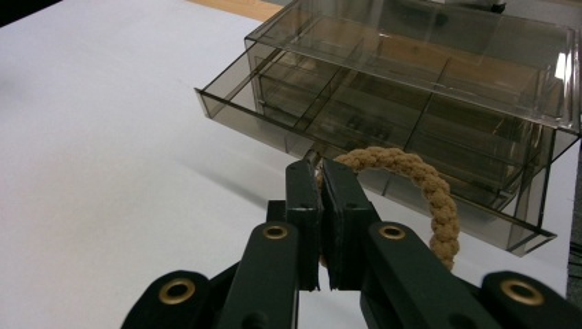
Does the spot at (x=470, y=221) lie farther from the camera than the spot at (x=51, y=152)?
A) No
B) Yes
A)
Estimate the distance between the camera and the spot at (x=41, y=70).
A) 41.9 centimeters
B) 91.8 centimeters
A)
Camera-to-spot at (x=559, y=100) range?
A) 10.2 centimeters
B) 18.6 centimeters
B)
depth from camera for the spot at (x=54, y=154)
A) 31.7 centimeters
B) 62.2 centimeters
A)
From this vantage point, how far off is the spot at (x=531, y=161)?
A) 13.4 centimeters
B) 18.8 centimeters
B)
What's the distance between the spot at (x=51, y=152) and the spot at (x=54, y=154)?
0.4 centimeters
